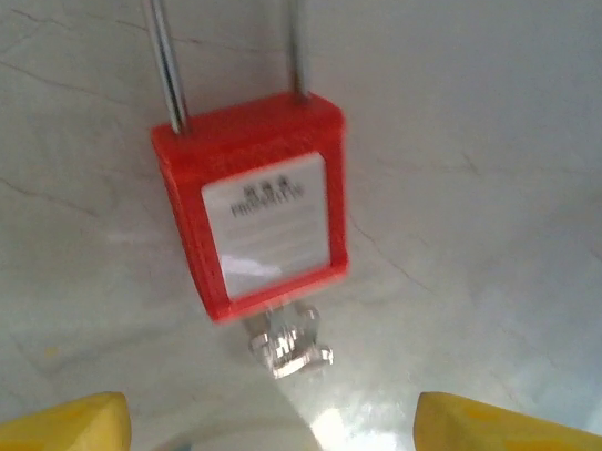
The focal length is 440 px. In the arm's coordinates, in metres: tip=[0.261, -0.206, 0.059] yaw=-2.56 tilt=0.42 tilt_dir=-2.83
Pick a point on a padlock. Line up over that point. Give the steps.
Padlock: at (254, 168)
Going straight down, the gripper lands at: (209, 295)
Gap right in the picture ≈ 0.006 m
Gap up in the picture ≈ 0.046 m
Picture right, in the arm's axes = (cos(yaw), sin(yaw)) = (cos(-2.56), sin(-2.56)) = (-0.836, -0.549)
Picture up, in the arm's axes = (-sin(yaw), cos(yaw)) = (0.549, -0.836)
Move = gap right · picture right + gap up · picture up = 0.006 · (-0.836, -0.549) + 0.046 · (0.549, -0.836) = (0.020, -0.042) m
Goal = tip + move = (0.261, -0.206) + (0.020, -0.042) = (0.281, -0.248) m
Distance to move = √(0.020² + (-0.042)²) = 0.047 m
Lined up before the move (within 0.02 m)? 0.047 ≥ 0.02, so no
